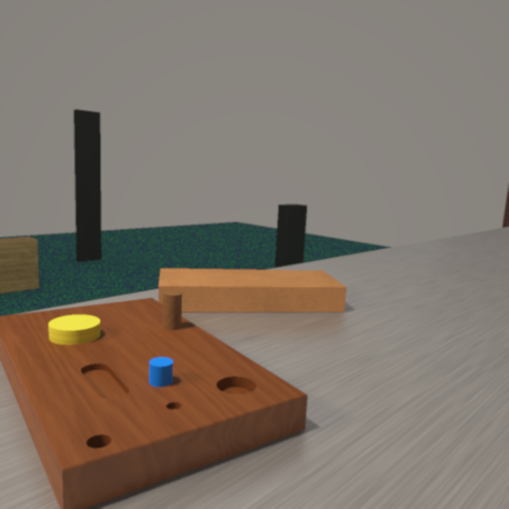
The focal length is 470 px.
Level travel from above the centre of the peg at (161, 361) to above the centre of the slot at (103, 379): 3cm
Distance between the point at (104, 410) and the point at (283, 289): 24cm
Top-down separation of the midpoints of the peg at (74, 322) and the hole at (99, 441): 12cm
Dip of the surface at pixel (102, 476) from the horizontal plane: 90 deg
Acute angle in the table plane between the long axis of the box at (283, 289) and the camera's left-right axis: 10 deg
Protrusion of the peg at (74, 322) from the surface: 1cm
